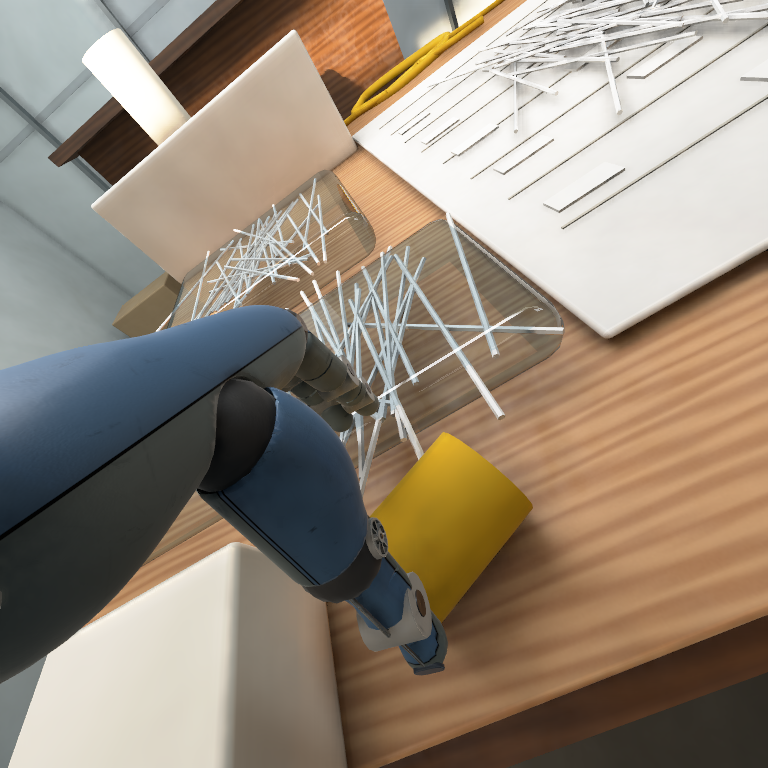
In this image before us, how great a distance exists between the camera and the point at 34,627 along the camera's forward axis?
6.4 centimetres

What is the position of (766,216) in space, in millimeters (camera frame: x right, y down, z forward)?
(347, -152, 315)

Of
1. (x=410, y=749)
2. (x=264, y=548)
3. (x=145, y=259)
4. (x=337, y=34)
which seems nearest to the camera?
(x=264, y=548)

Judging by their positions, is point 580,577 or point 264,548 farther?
point 580,577

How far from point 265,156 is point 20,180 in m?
2.088

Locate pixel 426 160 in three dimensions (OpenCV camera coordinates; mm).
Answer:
(94, -493, 765)

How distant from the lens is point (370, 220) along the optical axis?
2.560ft

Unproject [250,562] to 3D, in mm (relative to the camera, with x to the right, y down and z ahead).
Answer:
(-106, 142, 275)

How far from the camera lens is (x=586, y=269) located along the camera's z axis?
381 millimetres

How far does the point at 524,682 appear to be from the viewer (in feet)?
0.772

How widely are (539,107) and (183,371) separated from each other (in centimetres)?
82.7

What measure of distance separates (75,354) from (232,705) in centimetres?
23.3

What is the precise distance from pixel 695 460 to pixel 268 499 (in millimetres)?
306

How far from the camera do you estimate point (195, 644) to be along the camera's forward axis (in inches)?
9.31

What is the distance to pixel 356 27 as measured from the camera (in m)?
1.444

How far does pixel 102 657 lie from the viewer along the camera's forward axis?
0.890 feet

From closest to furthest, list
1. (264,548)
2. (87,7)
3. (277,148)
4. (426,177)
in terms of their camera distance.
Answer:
(264,548) < (426,177) < (277,148) < (87,7)

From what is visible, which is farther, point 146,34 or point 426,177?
point 146,34

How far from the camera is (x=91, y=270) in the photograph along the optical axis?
2422 millimetres

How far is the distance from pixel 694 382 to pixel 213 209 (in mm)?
1299

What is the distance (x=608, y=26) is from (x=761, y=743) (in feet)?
4.334

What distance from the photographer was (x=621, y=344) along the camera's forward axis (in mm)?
335

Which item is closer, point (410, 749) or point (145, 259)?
point (410, 749)
